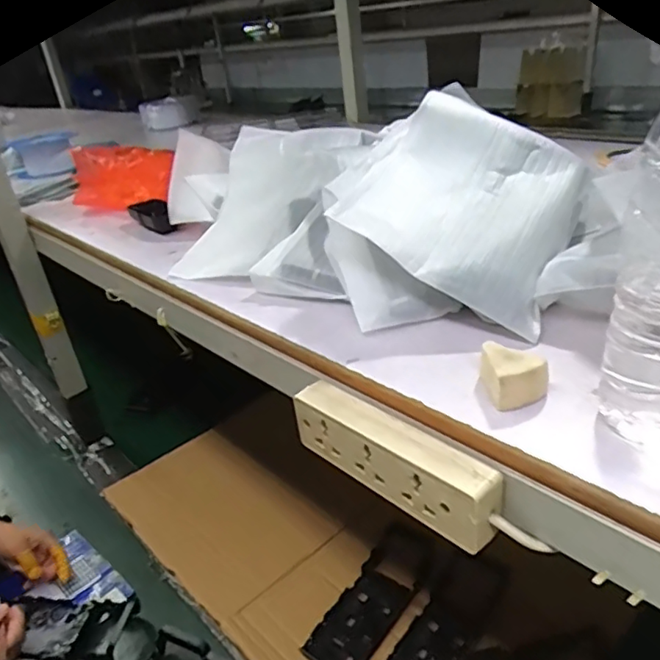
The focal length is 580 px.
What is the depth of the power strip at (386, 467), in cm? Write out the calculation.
Edge pixels: (293, 402), (496, 530)
Actual span: about 17.1 cm
Span in pixels = sqrt((496 - 293)^2 + (530 - 402)^2) = 240 px
Depth = focal length * actual span / span in pixels = 580 * 17.1 / 240 = 41.3 cm
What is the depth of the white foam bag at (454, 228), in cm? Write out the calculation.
Edge pixels: (322, 198), (583, 198)
Actual span: about 24.0 cm
Span in pixels = 583 - 322 = 261 px
Depth = focal length * actual span / span in pixels = 580 * 24.0 / 261 = 53.3 cm
